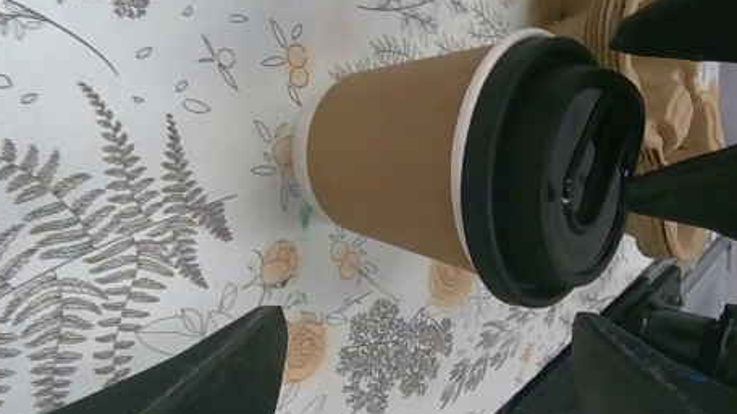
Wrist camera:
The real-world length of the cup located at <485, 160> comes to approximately 11.4 centimetres.
